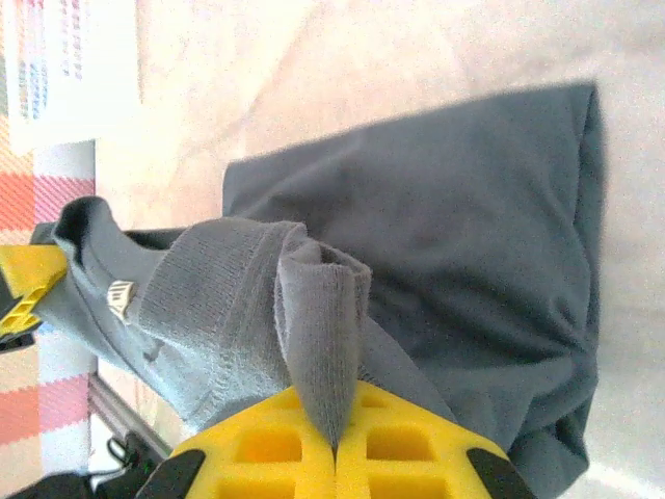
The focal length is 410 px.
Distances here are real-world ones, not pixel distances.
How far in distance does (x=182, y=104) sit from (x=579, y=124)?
1.258 ft

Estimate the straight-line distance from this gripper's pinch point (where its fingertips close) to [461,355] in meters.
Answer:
0.113

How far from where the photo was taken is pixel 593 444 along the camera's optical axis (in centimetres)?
17.4

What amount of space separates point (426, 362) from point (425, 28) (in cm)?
17.9

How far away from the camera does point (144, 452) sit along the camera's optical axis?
0.524 metres

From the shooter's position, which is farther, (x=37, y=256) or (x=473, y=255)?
(x=37, y=256)

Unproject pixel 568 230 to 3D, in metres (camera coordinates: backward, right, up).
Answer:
(-0.169, 0.100, 0.009)

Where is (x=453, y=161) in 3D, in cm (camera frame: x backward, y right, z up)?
(-19.7, 6.1, 4.3)

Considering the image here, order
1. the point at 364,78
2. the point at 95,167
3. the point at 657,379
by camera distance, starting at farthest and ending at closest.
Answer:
the point at 95,167
the point at 364,78
the point at 657,379

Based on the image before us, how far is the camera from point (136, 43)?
49.8 cm

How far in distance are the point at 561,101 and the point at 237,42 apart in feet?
0.922

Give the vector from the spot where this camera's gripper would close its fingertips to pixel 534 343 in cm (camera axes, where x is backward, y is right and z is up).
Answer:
(-7.8, 8.6, -0.4)

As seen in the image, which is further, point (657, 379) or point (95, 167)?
point (95, 167)

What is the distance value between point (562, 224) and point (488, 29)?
0.343ft

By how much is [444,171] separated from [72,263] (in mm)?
224

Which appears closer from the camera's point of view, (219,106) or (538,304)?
(538,304)

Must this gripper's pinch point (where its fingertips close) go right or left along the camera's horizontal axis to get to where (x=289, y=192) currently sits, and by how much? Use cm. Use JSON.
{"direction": "left", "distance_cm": 2.7}

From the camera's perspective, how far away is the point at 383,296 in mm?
217

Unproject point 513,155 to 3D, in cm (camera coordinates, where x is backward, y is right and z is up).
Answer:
(-17.9, 8.2, 4.2)

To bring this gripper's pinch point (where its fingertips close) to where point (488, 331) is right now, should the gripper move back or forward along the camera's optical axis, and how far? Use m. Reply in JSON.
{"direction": "forward", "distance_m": 0.088}

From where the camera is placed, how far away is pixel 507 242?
0.581ft

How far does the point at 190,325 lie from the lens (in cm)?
12.8

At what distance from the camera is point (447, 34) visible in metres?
0.216

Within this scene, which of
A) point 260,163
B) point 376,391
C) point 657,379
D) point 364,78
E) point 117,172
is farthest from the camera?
point 117,172

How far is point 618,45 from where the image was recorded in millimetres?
163

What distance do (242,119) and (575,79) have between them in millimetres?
257

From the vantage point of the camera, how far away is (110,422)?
64.8cm
